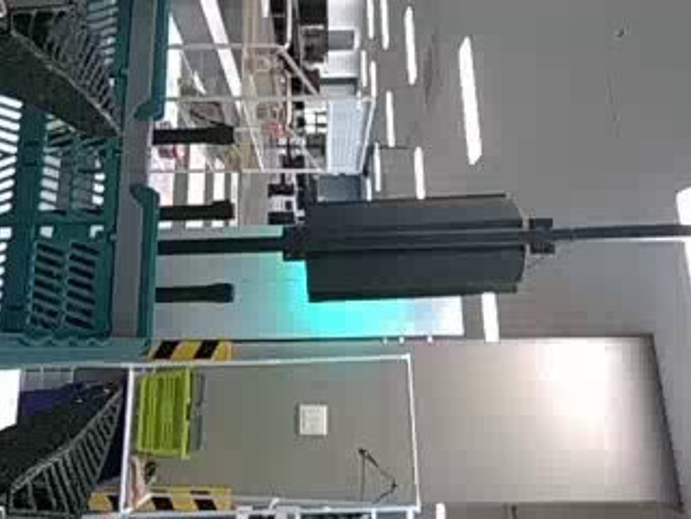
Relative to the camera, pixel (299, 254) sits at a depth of 4.8 ft.
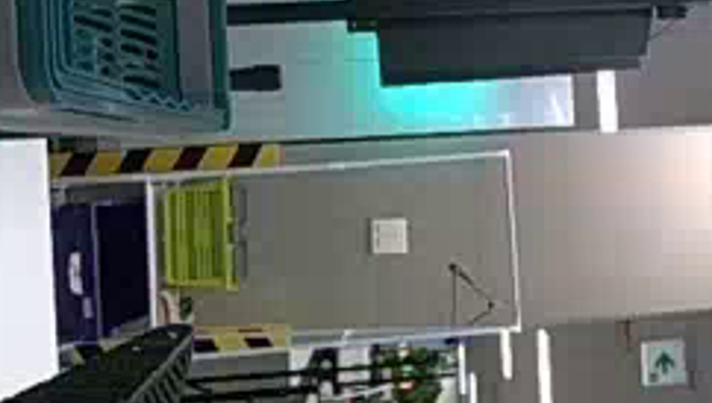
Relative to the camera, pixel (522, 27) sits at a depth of 5.1 ft.
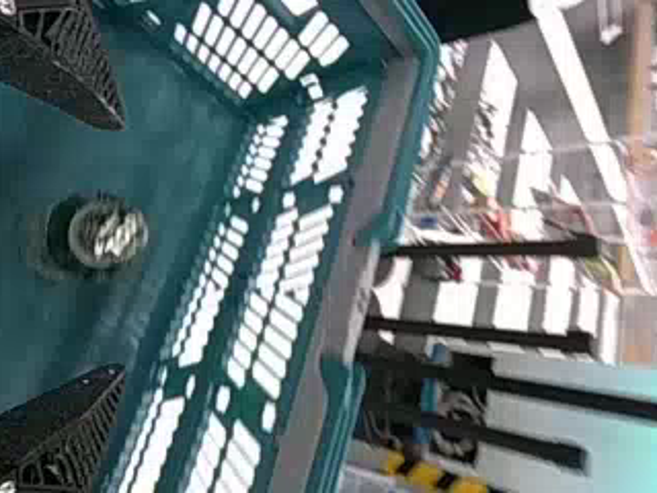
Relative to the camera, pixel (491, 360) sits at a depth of 6.5 ft.
